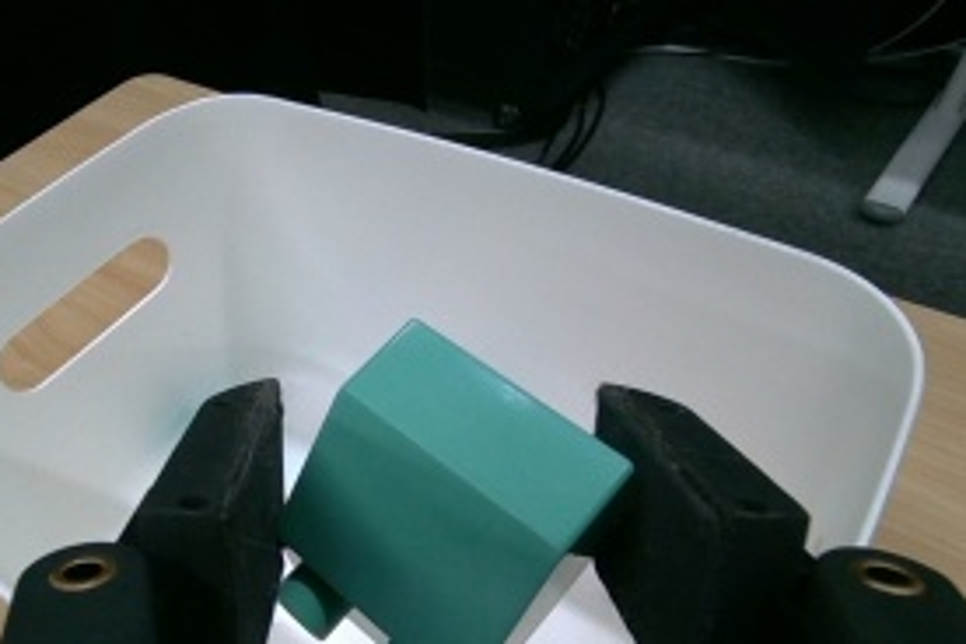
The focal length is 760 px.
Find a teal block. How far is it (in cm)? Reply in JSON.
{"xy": [449, 498], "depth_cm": 8.6}
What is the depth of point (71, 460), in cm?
31.0
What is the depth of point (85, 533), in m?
0.320
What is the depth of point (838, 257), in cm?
132.2
